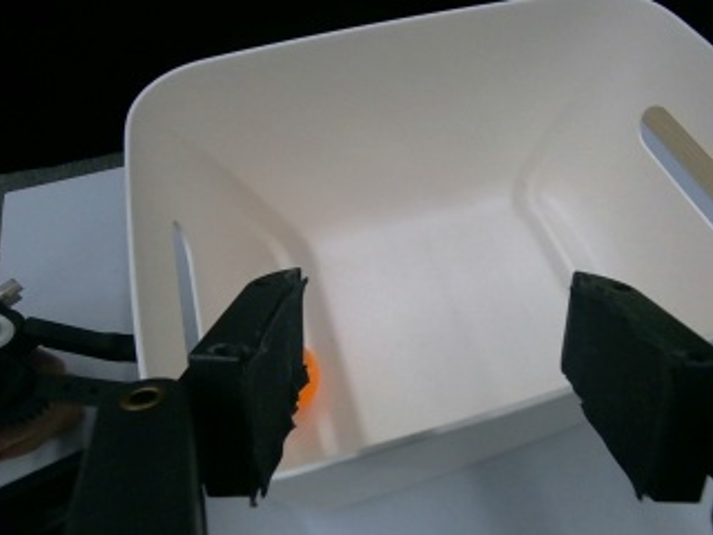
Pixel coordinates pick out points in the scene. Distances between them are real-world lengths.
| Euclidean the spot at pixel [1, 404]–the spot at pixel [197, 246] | 0.099 m |
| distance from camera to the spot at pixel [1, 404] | 0.196 m |
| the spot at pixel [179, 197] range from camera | 0.232 m |
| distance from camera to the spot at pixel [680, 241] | 0.249 m |
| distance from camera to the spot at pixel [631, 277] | 0.286 m |
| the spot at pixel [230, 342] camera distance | 0.076 m |
